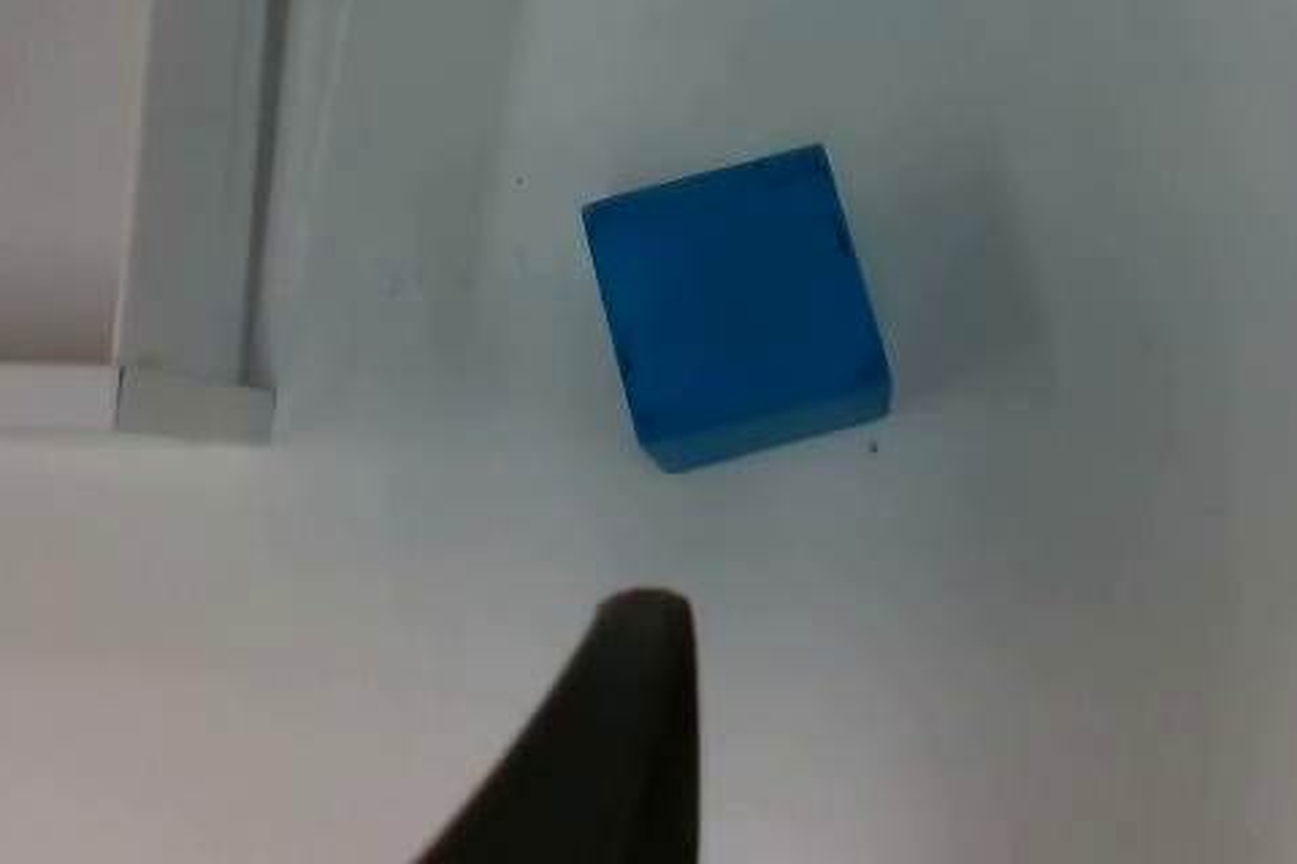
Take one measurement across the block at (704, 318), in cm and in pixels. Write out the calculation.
True size ≈ 4.9 cm
Opposite edges: (613, 342), (865, 278)
Size in pixels = √((865 − 613)² + (342 − 278)²) = 260 px
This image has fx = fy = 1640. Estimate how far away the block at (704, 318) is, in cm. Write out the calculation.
Depth = focal length × true size ÷ size in pixels = 1640 × 4.9 ÷ 260 = 30.9 cm
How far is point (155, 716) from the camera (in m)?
0.343
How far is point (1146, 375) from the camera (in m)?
0.348
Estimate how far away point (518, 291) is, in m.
0.362
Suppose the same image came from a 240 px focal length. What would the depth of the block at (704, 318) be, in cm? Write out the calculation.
Depth = focal length × true size ÷ size in pixels = 240 × 4.9 ÷ 260 = 4.5 cm
